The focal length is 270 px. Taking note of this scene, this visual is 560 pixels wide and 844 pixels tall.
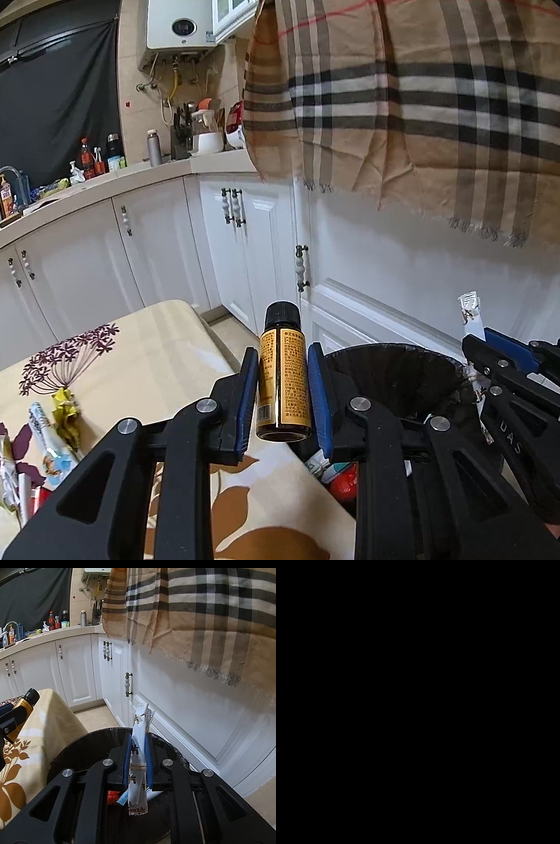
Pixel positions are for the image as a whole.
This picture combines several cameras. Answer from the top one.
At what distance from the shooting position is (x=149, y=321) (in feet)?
0.960

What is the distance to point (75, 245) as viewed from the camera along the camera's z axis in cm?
74.8

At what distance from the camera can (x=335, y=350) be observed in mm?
653

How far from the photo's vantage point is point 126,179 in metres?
0.782

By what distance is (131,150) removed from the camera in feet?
3.871

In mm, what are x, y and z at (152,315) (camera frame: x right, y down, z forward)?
(-161, 44, 303)

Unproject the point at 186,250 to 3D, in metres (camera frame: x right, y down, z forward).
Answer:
(-0.393, -0.124, 1.060)

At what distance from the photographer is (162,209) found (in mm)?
932

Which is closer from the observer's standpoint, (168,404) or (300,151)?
(168,404)

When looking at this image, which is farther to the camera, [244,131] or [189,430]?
[244,131]

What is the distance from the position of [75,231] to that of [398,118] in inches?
39.57

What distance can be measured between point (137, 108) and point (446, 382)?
170.7 cm

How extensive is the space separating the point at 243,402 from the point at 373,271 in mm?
432

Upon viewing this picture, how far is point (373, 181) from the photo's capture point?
1.073ft

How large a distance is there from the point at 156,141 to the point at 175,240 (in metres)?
0.650

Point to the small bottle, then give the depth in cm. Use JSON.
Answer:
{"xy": [282, 370], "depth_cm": 10.8}

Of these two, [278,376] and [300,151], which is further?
[300,151]

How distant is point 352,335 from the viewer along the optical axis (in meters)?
0.577
